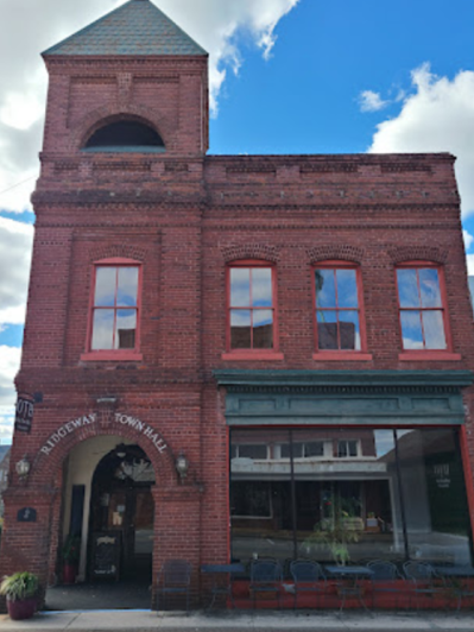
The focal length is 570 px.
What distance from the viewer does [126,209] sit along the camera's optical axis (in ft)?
41.5

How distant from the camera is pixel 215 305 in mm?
12282

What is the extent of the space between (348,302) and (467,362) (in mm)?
2772

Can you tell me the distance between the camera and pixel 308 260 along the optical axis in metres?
12.6

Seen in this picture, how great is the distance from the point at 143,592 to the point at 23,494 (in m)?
3.58

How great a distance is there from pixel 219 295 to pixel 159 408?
2.71 metres

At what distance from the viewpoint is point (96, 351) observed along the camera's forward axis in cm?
1196

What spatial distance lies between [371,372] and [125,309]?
5.33 m

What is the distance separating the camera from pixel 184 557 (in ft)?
35.5

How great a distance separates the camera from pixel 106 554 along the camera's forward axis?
547 inches

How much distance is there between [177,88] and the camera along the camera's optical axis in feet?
44.5

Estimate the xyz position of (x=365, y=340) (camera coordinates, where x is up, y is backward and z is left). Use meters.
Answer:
(-0.51, -12.36, -2.75)

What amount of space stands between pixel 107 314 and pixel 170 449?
3.18m

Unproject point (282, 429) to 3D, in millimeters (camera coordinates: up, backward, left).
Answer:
(-2318, -11844, -923)

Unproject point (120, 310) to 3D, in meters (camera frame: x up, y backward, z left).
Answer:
(0.12, -12.24, 2.50)

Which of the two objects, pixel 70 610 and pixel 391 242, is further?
pixel 391 242

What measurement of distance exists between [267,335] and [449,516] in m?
5.09

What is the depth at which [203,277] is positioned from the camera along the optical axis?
12.4 meters

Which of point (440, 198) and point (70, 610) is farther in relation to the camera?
point (440, 198)

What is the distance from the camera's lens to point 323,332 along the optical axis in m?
12.4

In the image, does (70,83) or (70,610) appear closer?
(70,610)
